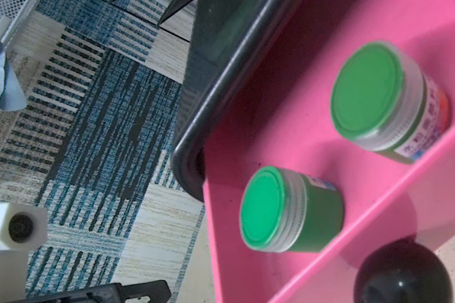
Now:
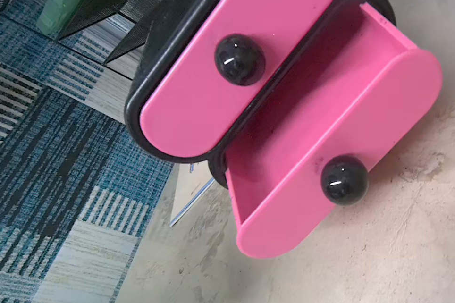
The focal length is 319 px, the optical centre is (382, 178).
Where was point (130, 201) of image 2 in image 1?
hidden
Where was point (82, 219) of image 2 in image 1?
[154, 182]
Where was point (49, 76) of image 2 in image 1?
[110, 37]
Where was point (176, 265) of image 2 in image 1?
hidden
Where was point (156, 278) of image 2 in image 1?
hidden
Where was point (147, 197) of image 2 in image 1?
hidden
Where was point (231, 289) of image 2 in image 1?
hidden
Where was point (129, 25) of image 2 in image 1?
out of view
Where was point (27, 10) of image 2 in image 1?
out of view
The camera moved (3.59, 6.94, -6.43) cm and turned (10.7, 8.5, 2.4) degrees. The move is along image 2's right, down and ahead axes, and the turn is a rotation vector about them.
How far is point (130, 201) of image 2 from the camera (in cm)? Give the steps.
Same point in image 1: hidden, so can't triangulate
Depth by eye ≈ 70.5 cm
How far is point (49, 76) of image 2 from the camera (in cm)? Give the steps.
Same point in image 1: (110, 37)
Lens distortion: small, but non-square pixels can throw off triangulation
Depth by eye ≈ 63.2 cm
